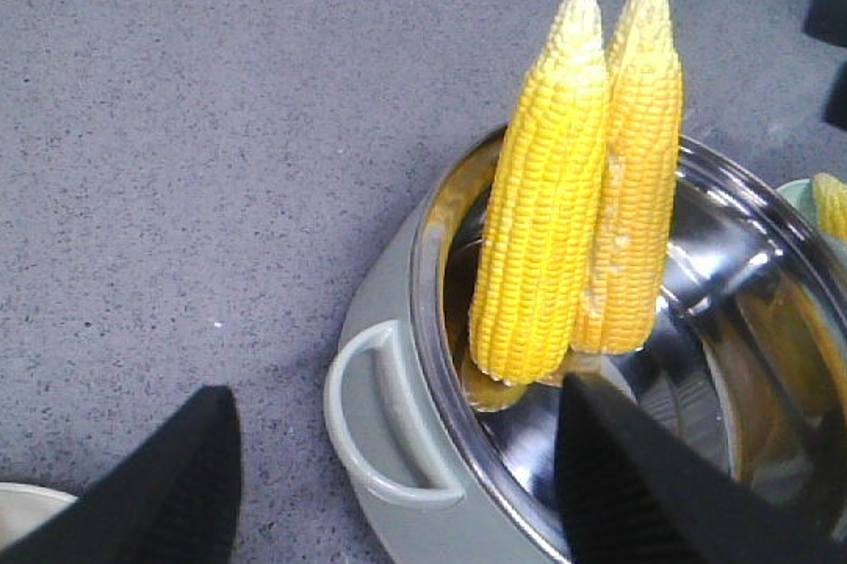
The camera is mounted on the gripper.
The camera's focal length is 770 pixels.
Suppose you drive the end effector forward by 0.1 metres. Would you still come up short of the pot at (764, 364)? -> yes
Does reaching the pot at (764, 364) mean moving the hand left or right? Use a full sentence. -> Compared with the jaws, the pot at (764, 364) is off to the right.
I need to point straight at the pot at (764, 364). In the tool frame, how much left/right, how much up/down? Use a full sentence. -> The in-plane displacement from the gripper axis to the pot at (764, 364) amounts to 0.196 metres right and 0.137 metres down.
